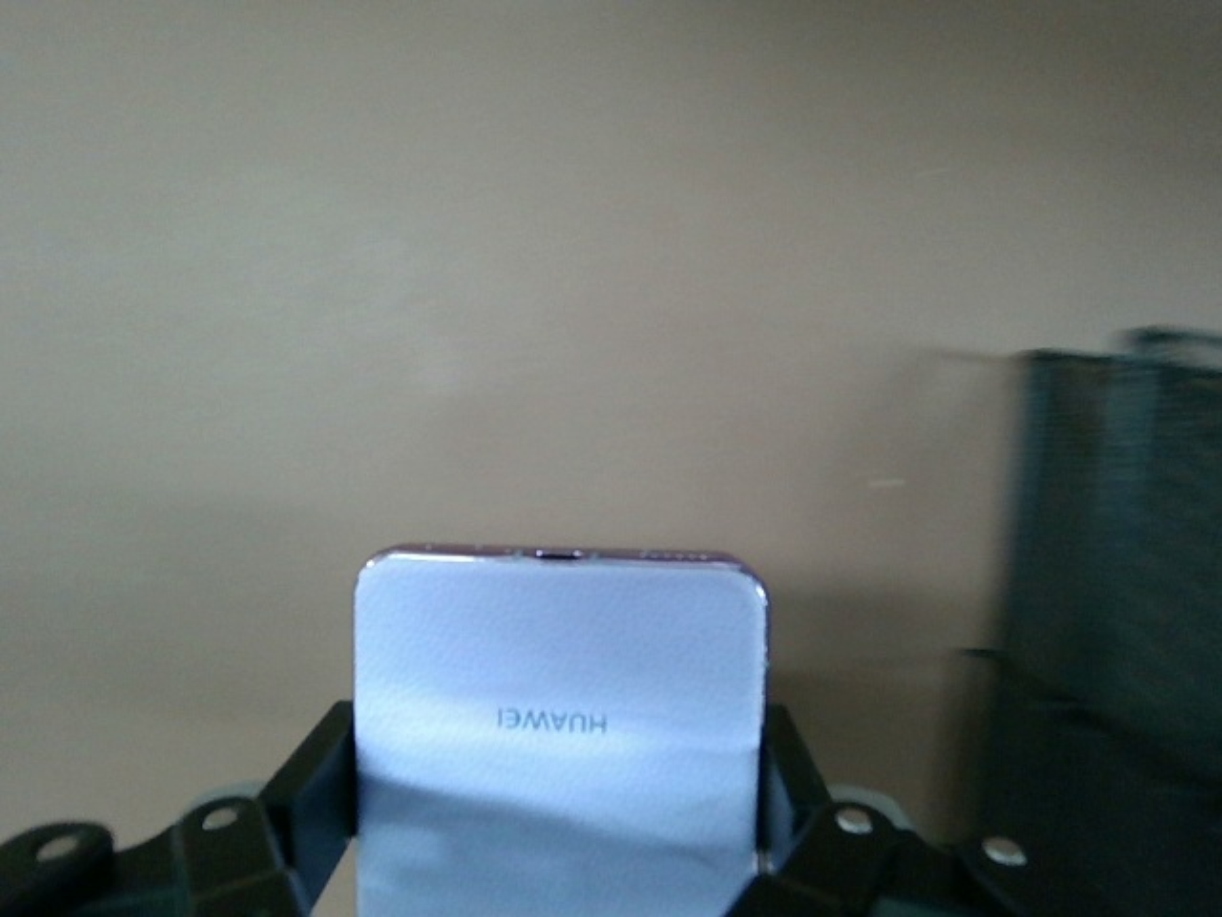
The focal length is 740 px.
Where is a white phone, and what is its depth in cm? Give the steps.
Pixel: (562, 702)
Opposite edges: (356, 730), (760, 730)
Span in the image = 760 − 356 = 404 px
Physical span ≈ 7.6 cm
Depth = focal length × physical span / span in the image = 740 × 7.6 / 404 = 13.9 cm
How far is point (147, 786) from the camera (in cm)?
31.6
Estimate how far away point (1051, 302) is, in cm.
32.4
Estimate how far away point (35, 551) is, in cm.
31.3
